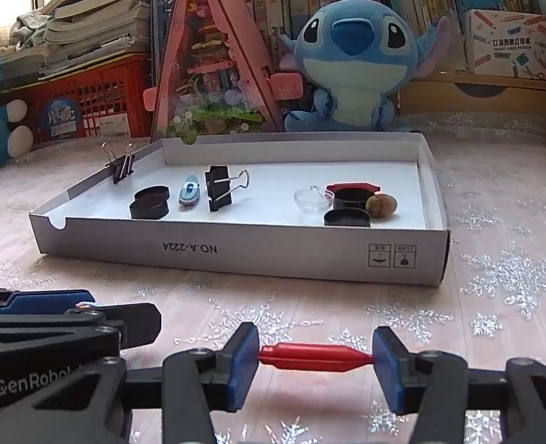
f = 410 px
Which is farther from the spot the photo was taken from, the spot at (338, 292) or the spot at (109, 254)?
the spot at (109, 254)
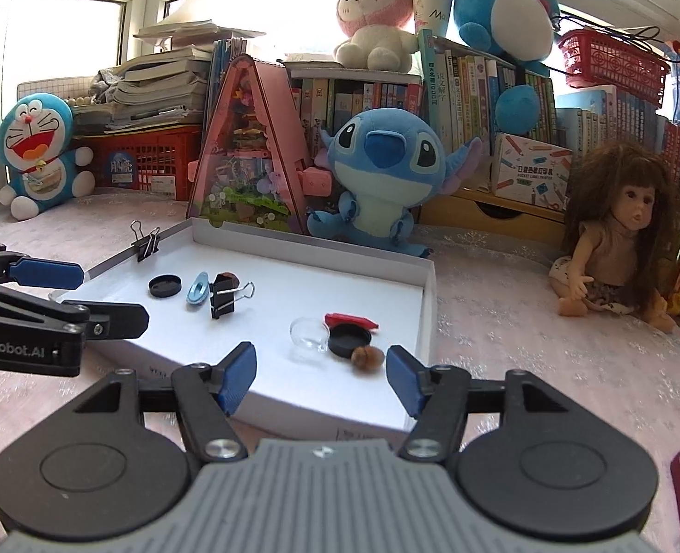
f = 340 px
Which is farther from the spot the photo was taken from, the spot at (304, 276) or the spot at (430, 62)?
the spot at (430, 62)
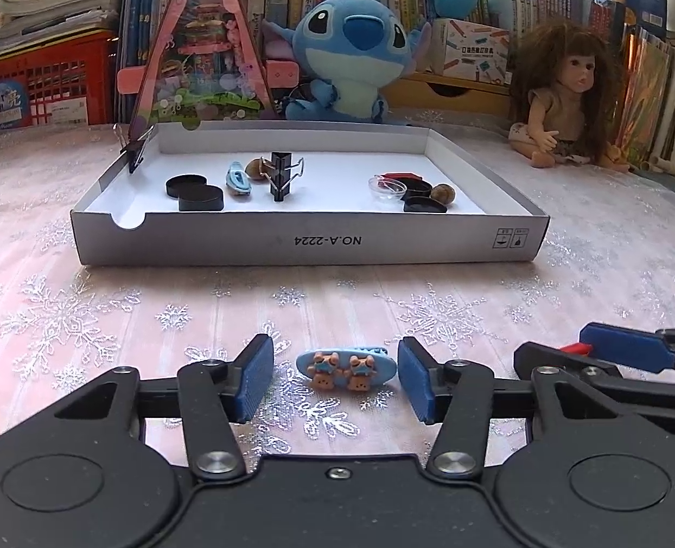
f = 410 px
Which is farther from the spot the photo was taken from, the spot at (98, 153) or the spot at (538, 13)?
the spot at (538, 13)
